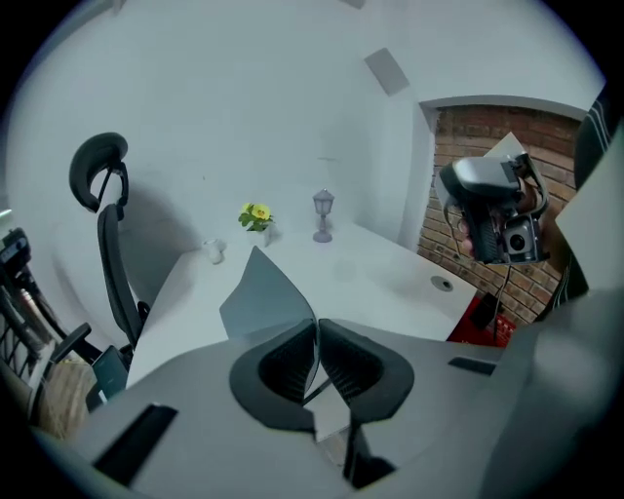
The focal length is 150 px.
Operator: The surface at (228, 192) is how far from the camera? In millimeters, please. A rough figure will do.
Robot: 457 mm
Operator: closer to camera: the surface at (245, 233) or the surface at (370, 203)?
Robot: The surface at (245, 233)
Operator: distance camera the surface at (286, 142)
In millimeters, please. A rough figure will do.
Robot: 463 mm
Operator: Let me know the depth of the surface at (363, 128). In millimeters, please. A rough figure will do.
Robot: 544 mm
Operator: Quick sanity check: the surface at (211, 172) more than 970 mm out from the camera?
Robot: No
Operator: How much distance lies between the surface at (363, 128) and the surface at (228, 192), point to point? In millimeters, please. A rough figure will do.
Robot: 641 mm
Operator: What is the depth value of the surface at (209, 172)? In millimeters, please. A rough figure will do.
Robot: 403 mm
